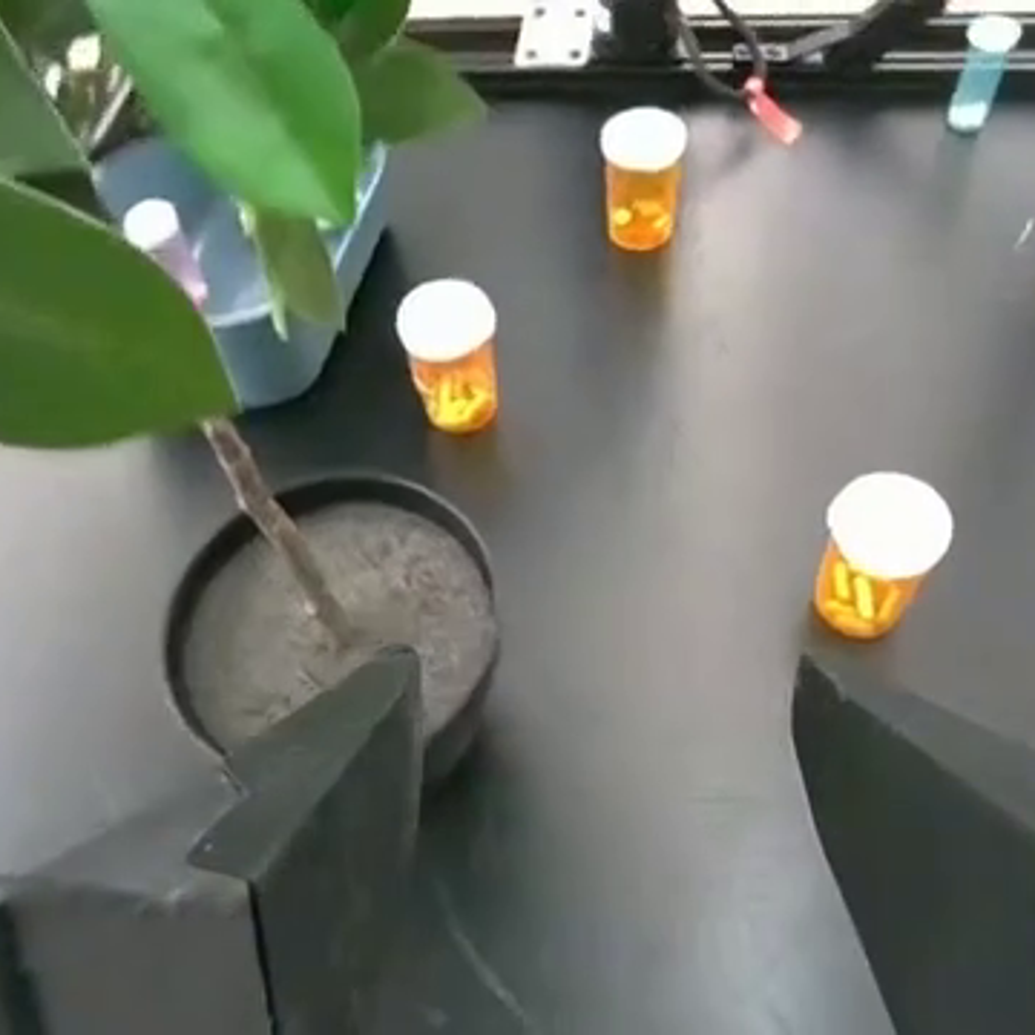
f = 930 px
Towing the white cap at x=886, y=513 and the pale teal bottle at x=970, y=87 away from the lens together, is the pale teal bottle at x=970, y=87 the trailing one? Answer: no
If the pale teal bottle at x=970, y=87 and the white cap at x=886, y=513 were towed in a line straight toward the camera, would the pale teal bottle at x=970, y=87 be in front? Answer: no
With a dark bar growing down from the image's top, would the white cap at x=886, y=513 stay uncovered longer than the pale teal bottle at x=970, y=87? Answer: yes
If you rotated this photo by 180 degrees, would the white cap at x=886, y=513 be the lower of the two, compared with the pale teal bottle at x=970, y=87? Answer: no
